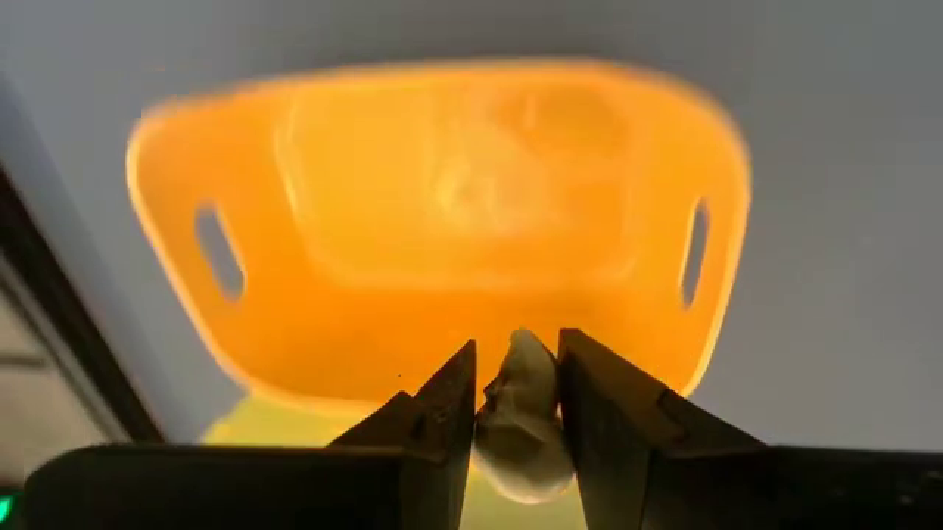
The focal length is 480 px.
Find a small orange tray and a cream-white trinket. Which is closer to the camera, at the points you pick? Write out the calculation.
Small orange tray: at (441, 221), depth: about 18.5 cm
Cream-white trinket: at (519, 420), depth: about 8.9 cm
Compare the depths: 8.9 < 18.5
Answer: cream-white trinket
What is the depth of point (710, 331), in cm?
13.0
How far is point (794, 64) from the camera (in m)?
0.138
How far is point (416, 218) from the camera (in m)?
0.186
